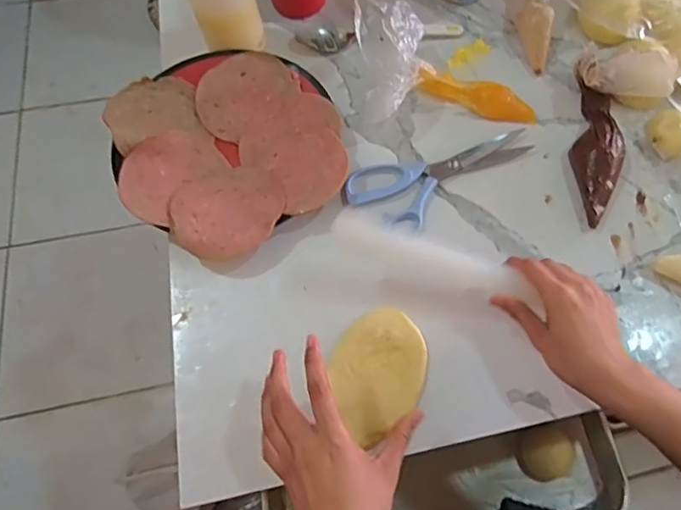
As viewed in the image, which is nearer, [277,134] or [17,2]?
[277,134]

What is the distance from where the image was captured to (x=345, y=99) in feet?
2.014

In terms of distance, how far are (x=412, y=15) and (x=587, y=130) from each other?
0.221 metres

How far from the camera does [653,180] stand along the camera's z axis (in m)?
0.557

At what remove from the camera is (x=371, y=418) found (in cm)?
49.3

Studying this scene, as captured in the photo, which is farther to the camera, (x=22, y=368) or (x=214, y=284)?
(x=22, y=368)

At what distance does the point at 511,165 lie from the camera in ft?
1.870

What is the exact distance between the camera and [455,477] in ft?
2.283

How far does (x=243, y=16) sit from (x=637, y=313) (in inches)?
19.35

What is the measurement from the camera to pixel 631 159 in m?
0.567

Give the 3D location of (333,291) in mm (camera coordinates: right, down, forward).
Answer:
(-4, 32, 542)

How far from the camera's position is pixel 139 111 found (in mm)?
591

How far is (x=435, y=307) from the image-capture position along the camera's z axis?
519mm

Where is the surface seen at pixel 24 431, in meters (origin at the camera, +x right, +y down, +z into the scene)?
(-0.674, 0.375, 1.371)

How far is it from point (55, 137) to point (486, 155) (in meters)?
1.426

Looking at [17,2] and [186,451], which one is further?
[17,2]

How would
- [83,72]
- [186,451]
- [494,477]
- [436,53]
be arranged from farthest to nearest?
[83,72] > [494,477] > [436,53] > [186,451]

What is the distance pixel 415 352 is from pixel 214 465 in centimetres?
18.8

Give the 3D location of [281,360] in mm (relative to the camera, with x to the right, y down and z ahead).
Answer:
(-43, 80, 457)

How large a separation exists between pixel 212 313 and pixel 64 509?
102.0 centimetres

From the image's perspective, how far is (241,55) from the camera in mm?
606

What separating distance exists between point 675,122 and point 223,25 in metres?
0.479

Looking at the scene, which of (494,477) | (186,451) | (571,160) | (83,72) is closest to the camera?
(186,451)
